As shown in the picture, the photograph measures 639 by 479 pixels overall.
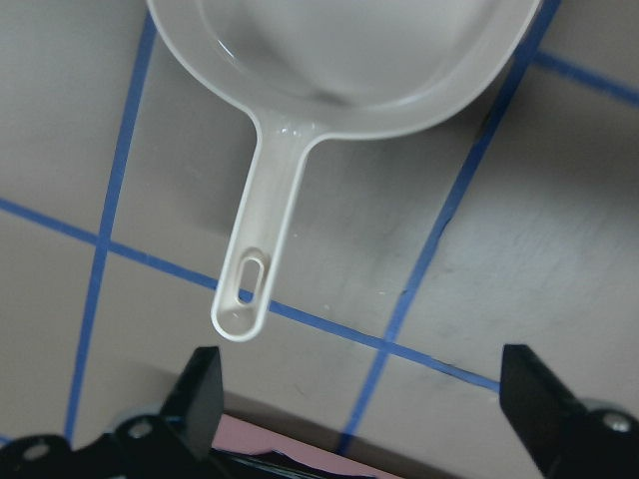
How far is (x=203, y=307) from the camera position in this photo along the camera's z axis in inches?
14.96

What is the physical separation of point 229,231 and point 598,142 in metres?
0.268

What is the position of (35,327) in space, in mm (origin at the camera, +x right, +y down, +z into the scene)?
(-250, 77, 399)

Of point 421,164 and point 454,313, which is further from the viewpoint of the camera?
point 454,313

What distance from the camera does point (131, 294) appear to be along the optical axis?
38.1cm

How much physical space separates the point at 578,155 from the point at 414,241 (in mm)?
126

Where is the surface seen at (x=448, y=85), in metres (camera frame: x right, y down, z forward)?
(0.075, -0.095, 0.290)

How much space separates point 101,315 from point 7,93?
7.21 inches

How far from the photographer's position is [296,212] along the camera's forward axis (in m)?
0.347

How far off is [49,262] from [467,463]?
394mm

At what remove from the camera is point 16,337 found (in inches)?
15.89

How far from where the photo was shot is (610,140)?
1.031 ft

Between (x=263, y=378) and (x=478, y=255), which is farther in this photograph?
(x=263, y=378)

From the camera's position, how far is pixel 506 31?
0.867ft

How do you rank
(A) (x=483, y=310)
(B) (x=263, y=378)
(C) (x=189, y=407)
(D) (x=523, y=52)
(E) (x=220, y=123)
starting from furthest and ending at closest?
(B) (x=263, y=378) → (A) (x=483, y=310) → (E) (x=220, y=123) → (D) (x=523, y=52) → (C) (x=189, y=407)

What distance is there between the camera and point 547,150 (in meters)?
0.319

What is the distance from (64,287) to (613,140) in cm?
42.9

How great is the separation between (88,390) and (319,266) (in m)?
0.243

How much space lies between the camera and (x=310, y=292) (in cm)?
36.8

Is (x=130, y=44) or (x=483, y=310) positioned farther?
(x=483, y=310)

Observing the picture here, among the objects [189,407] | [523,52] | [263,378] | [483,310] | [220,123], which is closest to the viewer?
[189,407]

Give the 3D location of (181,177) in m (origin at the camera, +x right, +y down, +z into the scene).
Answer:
(-0.108, -0.045, 0.345)

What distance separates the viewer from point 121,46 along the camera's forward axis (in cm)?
31.9
